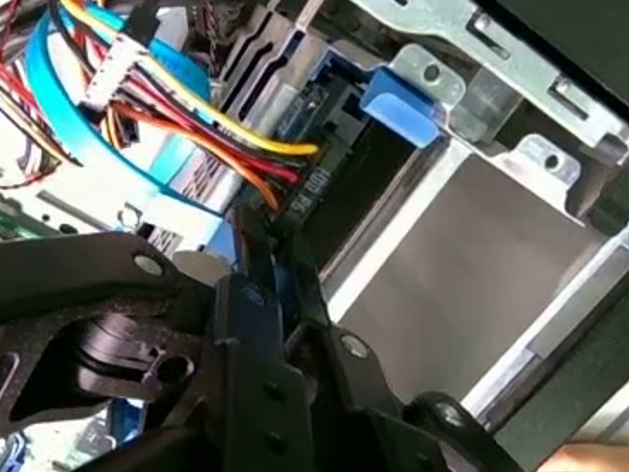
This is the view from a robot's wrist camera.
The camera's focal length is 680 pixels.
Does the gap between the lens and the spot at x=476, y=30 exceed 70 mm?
Yes.
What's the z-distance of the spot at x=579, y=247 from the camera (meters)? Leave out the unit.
0.179
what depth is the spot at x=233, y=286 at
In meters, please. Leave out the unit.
0.117
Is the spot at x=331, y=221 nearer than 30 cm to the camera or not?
Yes.
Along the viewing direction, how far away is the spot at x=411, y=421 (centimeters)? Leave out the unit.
11.8
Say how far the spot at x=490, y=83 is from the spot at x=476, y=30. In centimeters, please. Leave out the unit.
2.4
